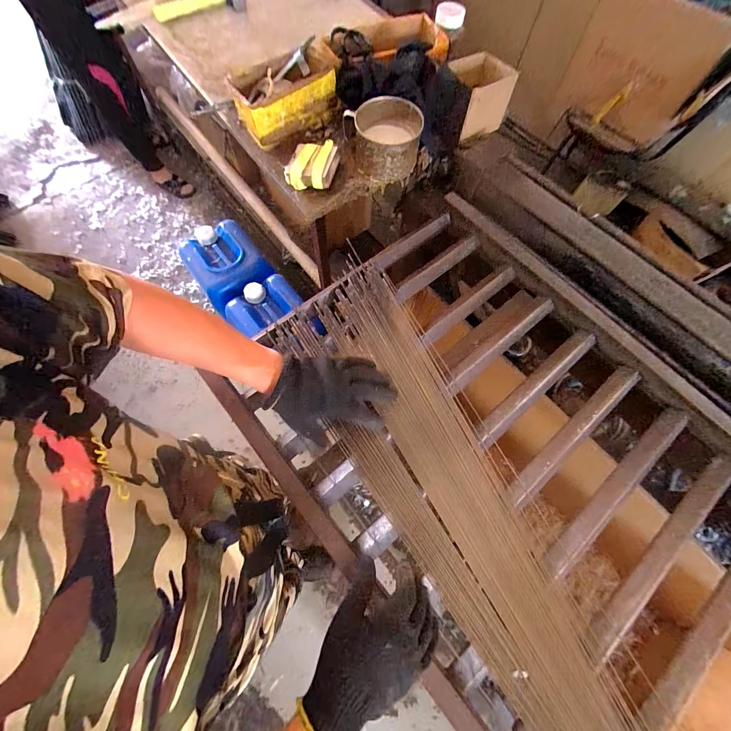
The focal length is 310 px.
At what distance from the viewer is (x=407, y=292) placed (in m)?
0.601

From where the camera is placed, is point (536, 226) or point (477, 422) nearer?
point (477, 422)

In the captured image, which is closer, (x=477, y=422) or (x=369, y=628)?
(x=369, y=628)

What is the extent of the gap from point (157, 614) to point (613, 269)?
2.585 ft

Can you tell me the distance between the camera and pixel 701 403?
1.727 feet

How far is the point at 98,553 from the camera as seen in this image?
192mm

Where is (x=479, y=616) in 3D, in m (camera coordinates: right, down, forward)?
(0.155, 0.341, 0.423)

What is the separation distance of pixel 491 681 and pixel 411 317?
1.760 ft

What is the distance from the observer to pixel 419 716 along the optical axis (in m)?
0.974

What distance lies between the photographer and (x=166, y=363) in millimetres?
1314

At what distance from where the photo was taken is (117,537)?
207 millimetres

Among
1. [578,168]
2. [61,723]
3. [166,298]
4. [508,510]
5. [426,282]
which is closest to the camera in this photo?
[61,723]

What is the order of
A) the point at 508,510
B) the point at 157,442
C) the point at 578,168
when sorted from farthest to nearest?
the point at 578,168 → the point at 508,510 → the point at 157,442

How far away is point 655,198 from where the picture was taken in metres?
1.452

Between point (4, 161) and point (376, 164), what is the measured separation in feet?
7.399

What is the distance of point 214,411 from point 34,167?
5.627 ft

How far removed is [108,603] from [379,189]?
0.763m

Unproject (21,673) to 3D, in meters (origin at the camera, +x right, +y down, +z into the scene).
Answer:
(-0.164, 0.147, 0.148)

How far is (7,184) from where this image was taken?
1623mm

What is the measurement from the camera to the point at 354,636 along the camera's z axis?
316 millimetres

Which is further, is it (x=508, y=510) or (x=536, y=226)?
(x=536, y=226)

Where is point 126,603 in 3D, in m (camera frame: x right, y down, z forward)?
(-0.155, 0.154, 0.202)

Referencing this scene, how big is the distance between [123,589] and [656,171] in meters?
2.110
